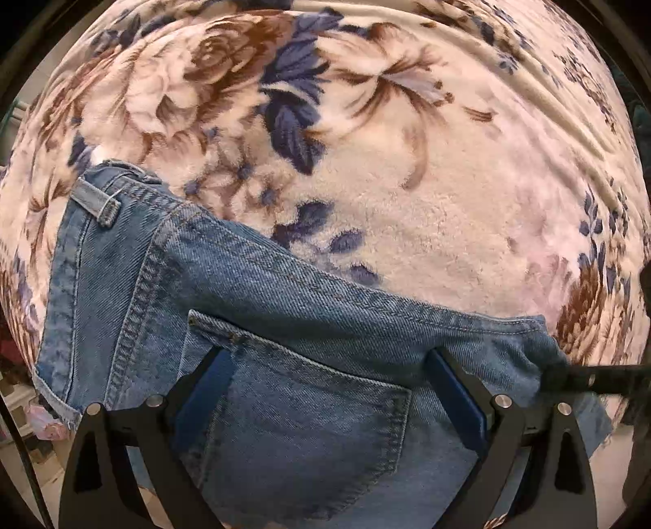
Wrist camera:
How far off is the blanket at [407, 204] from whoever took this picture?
5.9 inches

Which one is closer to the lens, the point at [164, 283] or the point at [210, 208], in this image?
the point at [164, 283]

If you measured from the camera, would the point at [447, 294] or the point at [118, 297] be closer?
the point at [118, 297]

